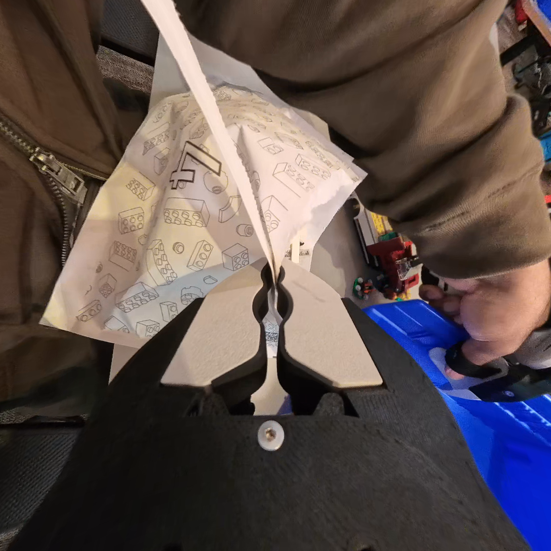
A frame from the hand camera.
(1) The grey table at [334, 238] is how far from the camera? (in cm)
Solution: Estimated at 30.9 cm.
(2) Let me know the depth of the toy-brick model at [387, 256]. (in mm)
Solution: Maybe 303 mm.
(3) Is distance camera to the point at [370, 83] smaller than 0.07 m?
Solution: No.
